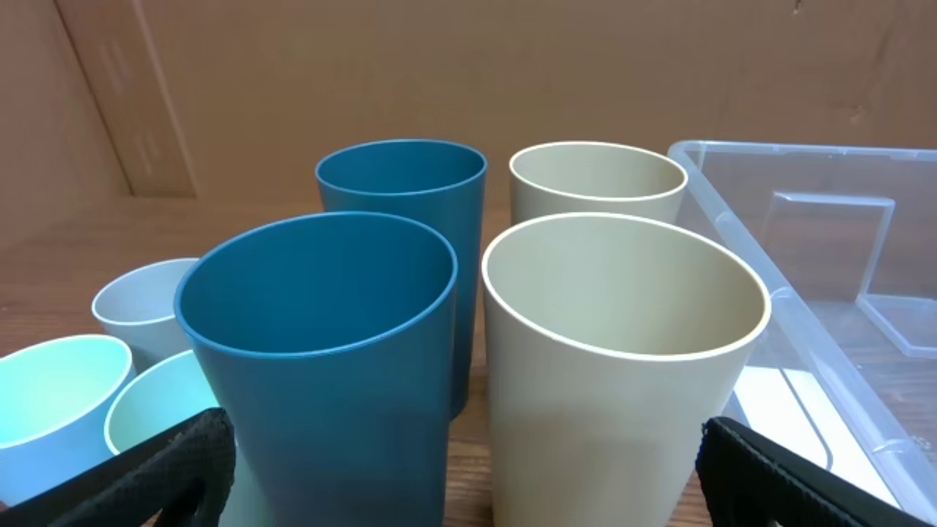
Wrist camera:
For alignment with the dark blue cup near [316, 299], the direction of travel is left.
To be level with the dark blue cup near [316, 299], the gripper must still advance eleven centimetres.
The approach-axis offset between the TCP and the light blue cup near [63, 375] is thirteen centimetres.
In this image, the light blue cup near [63, 375] sits on the gripper's left.
